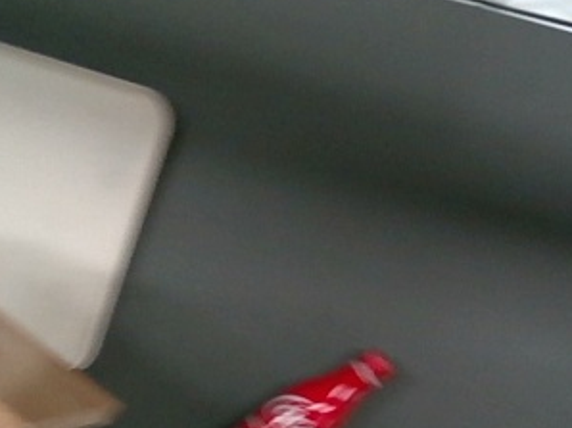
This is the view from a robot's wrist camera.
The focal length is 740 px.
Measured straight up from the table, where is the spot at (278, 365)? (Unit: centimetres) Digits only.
0.0
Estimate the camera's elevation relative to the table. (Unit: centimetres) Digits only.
67.6
